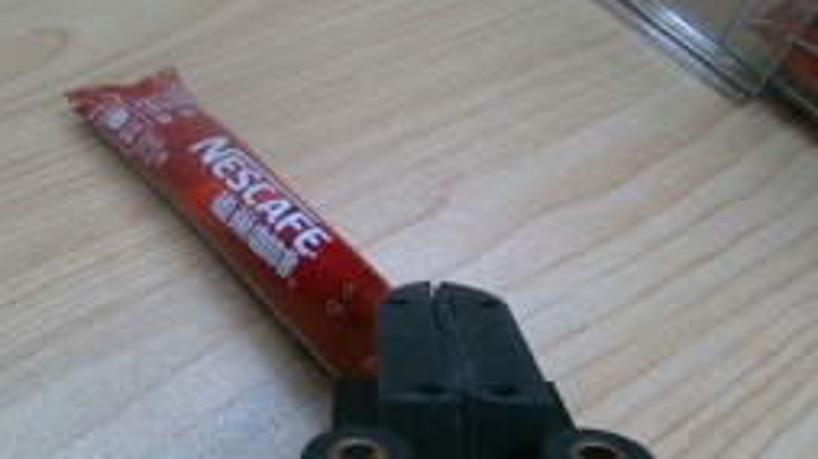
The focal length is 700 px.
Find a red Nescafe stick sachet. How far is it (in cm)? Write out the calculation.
Location: (247, 234)
Endpoints: (210, 240), (272, 179)
Size in pixels = sqrt((272 - 210)^2 + (240 - 179)^2) = 87 px
Actual size: about 1.5 cm
Distance = focal length * actual size / size in pixels = 700 * 1.5 / 87 = 12.1 cm
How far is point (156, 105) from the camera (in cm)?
14.4
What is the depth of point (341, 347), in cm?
10.5
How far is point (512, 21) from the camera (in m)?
0.21
